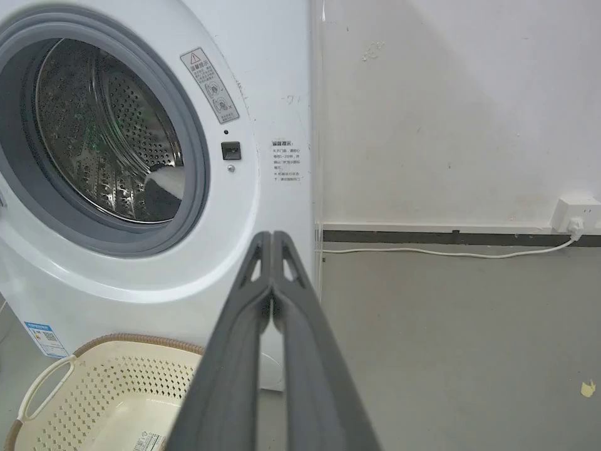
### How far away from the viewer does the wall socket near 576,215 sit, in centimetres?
92.5 centimetres

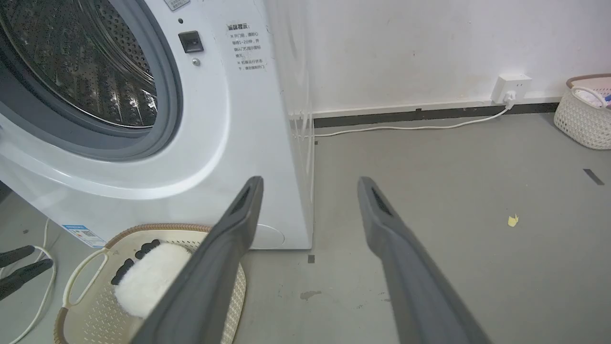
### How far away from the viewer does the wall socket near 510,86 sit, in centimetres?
79.9 centimetres

